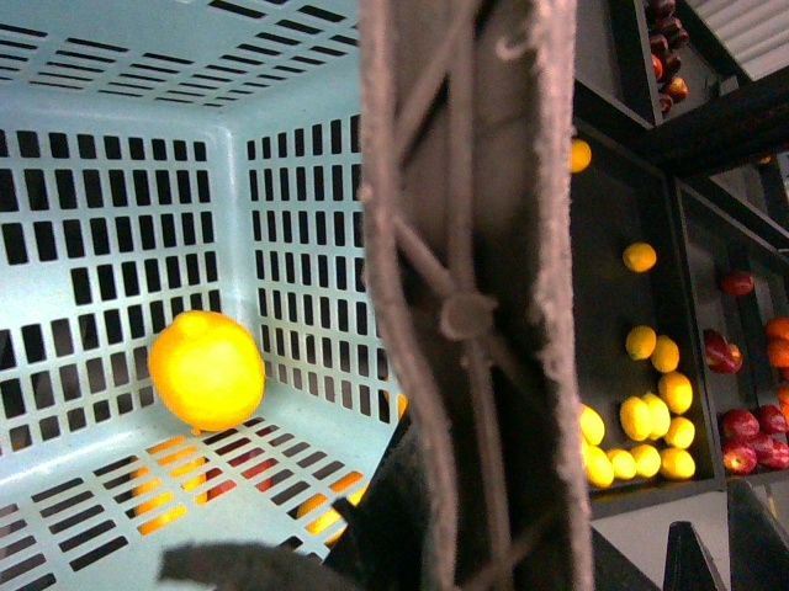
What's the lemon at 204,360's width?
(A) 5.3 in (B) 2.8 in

B

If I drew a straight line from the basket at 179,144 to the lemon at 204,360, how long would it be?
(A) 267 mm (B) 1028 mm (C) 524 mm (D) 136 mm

D

